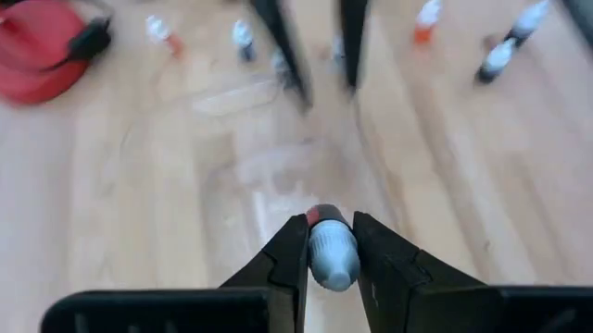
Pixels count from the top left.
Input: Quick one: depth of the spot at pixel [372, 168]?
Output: 11.4 inches
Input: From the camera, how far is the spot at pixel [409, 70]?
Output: 12.4 inches
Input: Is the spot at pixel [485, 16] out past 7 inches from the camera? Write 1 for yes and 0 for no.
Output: 1
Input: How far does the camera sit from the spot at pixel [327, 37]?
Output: 13.4 inches
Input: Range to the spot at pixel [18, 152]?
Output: 13.7 inches
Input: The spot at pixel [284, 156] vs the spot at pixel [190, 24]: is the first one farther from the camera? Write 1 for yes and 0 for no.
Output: 0
